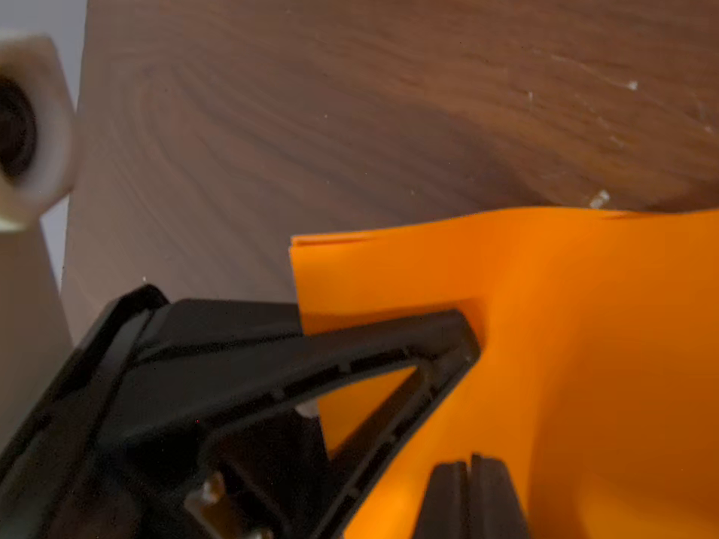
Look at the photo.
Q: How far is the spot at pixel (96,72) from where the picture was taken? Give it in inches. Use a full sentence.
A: The spot at pixel (96,72) appears at a camera distance of 16.2 inches.
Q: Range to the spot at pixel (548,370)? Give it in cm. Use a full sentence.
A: Seen from the camera, the spot at pixel (548,370) lies at a depth of 12.2 centimetres.
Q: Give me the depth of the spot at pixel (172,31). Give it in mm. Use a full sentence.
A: Along the camera's viewing axis, the spot at pixel (172,31) is 299 millimetres out.
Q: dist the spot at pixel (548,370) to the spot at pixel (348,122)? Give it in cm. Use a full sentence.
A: A straight line from the spot at pixel (548,370) to the spot at pixel (348,122) would be 10.5 centimetres long.
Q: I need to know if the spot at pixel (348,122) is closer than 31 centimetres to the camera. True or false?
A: True
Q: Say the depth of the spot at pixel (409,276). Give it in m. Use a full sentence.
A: The spot at pixel (409,276) sits 0.124 metres from the camera.
